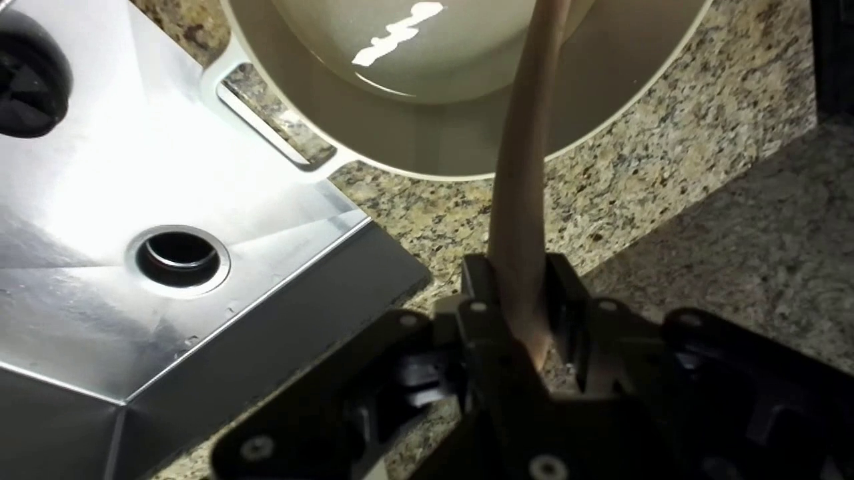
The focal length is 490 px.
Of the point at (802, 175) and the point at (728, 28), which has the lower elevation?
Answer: the point at (728, 28)
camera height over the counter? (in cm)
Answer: 33.9 centimeters
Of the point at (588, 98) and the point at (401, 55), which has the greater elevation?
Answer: the point at (588, 98)
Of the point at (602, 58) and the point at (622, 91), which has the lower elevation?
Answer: the point at (602, 58)
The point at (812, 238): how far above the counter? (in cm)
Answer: 10.0 centimeters
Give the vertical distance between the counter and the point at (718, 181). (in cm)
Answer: 0.0 centimeters
